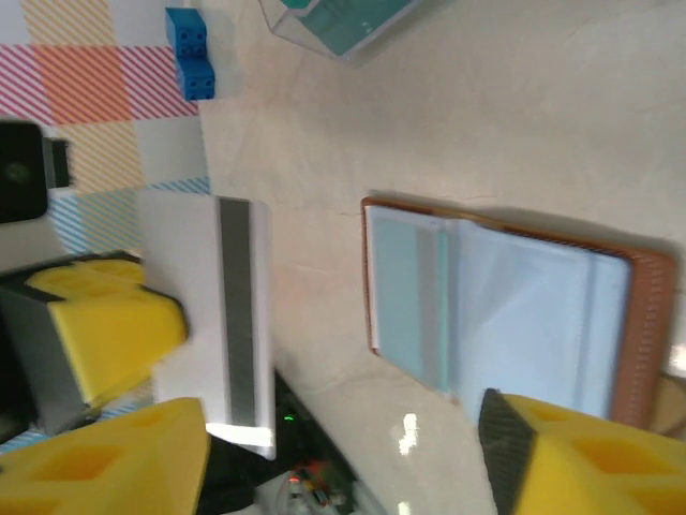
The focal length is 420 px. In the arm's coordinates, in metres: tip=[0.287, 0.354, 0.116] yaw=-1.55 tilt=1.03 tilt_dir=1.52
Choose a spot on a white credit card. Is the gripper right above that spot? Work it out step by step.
White credit card: pixel (214, 310)
Going straight down, the gripper lands at: (591, 303)
Error right in the image ≈ -0.062 m
Error up in the image ≈ 0.001 m
Image right, in the arm's axes = (cos(yaw), sin(yaw)) = (cos(-1.55), sin(-1.55)) = (0.021, -1.000)
Image up, in the arm's axes = (-sin(yaw), cos(yaw)) = (1.000, 0.021)
Move = error right × image right + error up × image up = -0.062 × (0.021, -1.000) + 0.001 × (1.000, 0.021) = (0.000, 0.062) m
Target = tip + move = (0.287, 0.354) + (0.000, 0.062) = (0.287, 0.416) m
Length of the move = √(0.000² + 0.062²) = 0.062 m
Lined up (within 0.02 m)? 0.062 ≥ 0.02, so no
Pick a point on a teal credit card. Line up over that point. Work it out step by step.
Teal credit card: pixel (413, 291)
Going straight down, the gripper lands at: (591, 303)
Error right in the image ≈ -0.088 m
Error up in the image ≈ -0.032 m (as if seen from straight overhead; perspective puts the point's pixel above the landing spot)
Image right, in the arm's axes = (cos(yaw), sin(yaw)) = (cos(-1.55), sin(-1.55)) = (0.021, -1.000)
Image up, in the arm's axes = (-sin(yaw), cos(yaw)) = (1.000, 0.021)
Move = error right × image right + error up × image up = -0.088 × (0.021, -1.000) + (-0.032) × (1.000, 0.021) = (-0.034, 0.087) m
Target = tip + move = (0.287, 0.354) + (-0.034, 0.087) = (0.253, 0.441) m
Length of the move = √((-0.034)² + 0.087²) = 0.093 m
Already lined up (within 0.02 m)? 0.093 ≥ 0.02, so no
